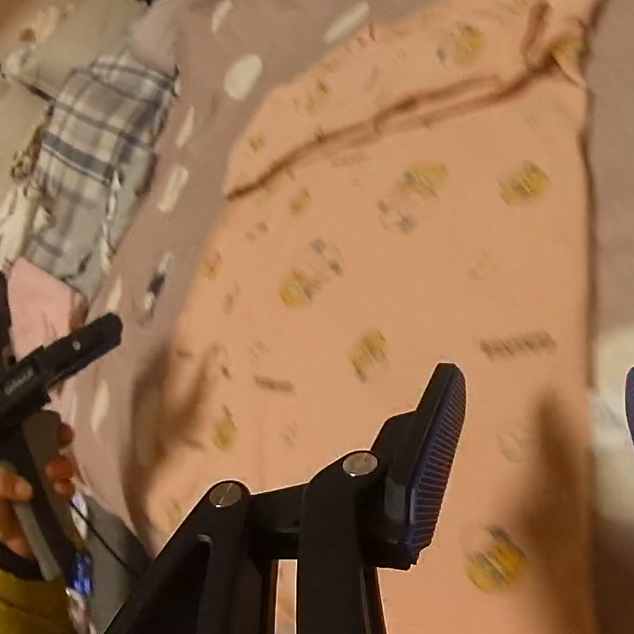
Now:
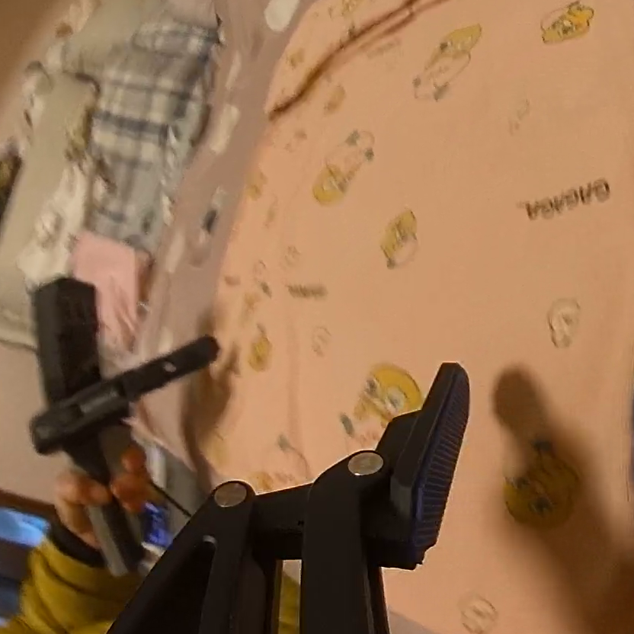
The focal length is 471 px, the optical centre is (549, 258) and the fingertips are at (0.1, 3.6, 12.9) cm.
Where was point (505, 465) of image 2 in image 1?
[466, 543]
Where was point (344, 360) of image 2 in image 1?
[316, 454]
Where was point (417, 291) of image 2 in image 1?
[385, 404]
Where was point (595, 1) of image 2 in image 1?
[550, 169]
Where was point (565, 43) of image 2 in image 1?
[521, 205]
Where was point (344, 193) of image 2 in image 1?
[311, 300]
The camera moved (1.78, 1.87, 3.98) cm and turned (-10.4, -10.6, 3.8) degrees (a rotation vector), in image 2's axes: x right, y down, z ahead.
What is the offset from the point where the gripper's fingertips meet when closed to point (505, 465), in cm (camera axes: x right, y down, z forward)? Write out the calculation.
Same point in image 1: (466, 543)
Lens distortion: too large to triangulate
Depth ~ 12.4 cm
Right of the camera ~ -1.3 cm
Down from the camera ~ 5.9 cm
From the fingertips = (right, down, depth) - fingertips = (-1.3, 5.9, 12.4) - (0.1, 3.6, 12.9) = (-1.4, 2.3, -0.5) cm
Between the fingers? no
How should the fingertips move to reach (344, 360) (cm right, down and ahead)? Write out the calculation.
Same point in image 1: (316, 454)
Lens distortion: too large to triangulate
Depth ~ 18.1 cm
Right of the camera ~ -8.6 cm
Down from the camera ~ 4.3 cm
From the fingertips = (right, down, depth) - fingertips = (-8.6, 4.3, 18.1) - (0.1, 3.6, 12.9) = (-8.7, 0.7, 5.2) cm
Between the fingers? no
